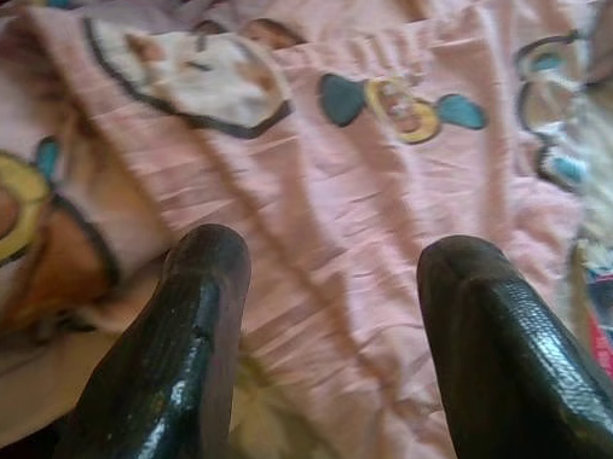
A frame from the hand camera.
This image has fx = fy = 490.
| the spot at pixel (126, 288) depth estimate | 309 mm |
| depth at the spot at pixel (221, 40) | 368 mm |
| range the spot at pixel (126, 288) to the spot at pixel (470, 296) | 273 mm |
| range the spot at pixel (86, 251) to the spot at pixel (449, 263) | 254 mm |
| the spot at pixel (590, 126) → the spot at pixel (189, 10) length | 486 mm |
